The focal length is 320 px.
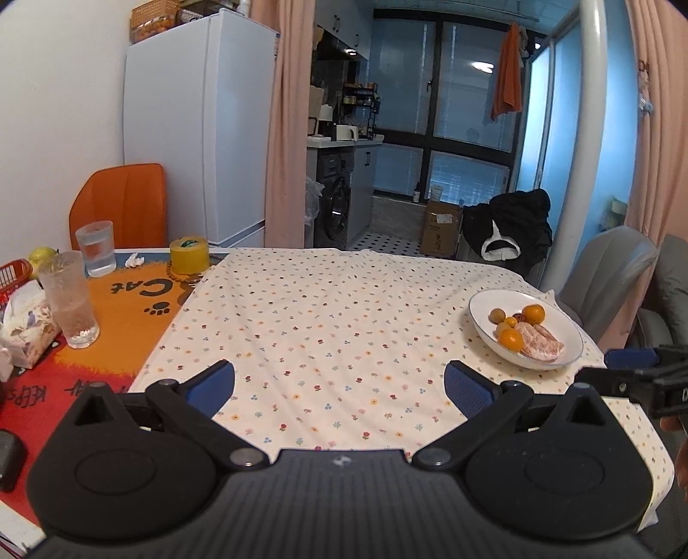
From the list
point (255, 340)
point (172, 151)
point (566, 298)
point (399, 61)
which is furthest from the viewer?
point (399, 61)

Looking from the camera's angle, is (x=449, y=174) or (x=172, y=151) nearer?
(x=172, y=151)

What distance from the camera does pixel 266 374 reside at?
0.352 m

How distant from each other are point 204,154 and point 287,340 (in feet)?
2.718

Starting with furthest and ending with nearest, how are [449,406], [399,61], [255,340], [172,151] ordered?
1. [399,61]
2. [172,151]
3. [255,340]
4. [449,406]

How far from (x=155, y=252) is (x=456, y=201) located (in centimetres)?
270.8

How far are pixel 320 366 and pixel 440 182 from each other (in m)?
2.785

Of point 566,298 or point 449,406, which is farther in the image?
point 566,298

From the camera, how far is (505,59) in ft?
5.178

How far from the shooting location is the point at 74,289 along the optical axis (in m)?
0.322

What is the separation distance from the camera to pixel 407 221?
2.901 meters

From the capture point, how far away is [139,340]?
38.2cm

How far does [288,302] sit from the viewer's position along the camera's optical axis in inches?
19.82

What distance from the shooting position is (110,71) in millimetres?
809

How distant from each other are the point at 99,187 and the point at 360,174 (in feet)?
6.237

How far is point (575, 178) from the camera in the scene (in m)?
1.080

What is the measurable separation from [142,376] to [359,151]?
2295 millimetres

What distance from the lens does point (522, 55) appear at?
1576mm

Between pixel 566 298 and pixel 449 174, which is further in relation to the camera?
pixel 449 174

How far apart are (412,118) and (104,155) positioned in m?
2.522

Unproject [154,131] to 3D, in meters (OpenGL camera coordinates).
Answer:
(-0.697, 0.584, -0.945)

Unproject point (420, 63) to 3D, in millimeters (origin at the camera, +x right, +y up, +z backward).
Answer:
(728, 2056, -2340)

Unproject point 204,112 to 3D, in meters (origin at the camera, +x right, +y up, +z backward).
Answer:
(-0.447, 0.576, -0.870)
